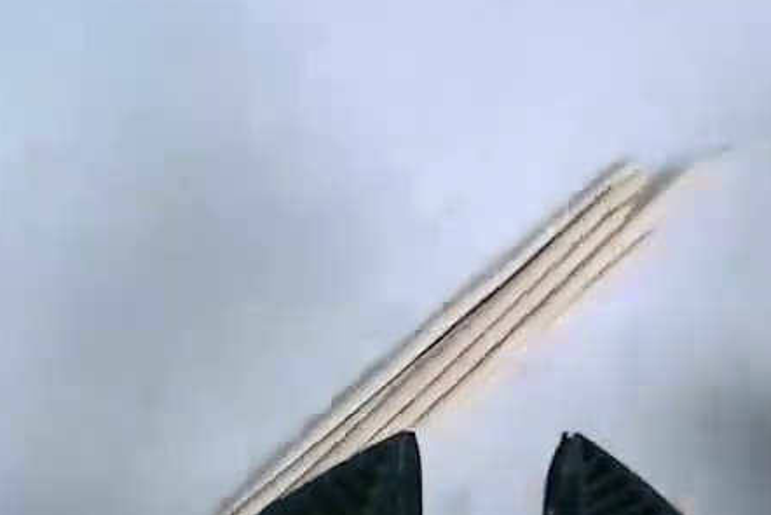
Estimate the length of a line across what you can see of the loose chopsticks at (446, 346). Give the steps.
Real size ≈ 2.4 cm
Opposite edges: (426, 322), (472, 377)
Size in pixels = √((472 − 426)² + (377 − 322)²) = 72 px
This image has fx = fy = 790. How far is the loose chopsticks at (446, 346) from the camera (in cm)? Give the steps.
Depth = focal length × real size / size in pixels = 790 × 2.4 / 72 = 26.3 cm
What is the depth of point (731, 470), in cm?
26.1
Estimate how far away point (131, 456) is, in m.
0.253
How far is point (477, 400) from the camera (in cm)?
26.3
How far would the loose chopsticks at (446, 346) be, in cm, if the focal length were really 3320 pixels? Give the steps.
Depth = focal length × real size / size in pixels = 3320 × 2.4 / 72 = 110.7 cm
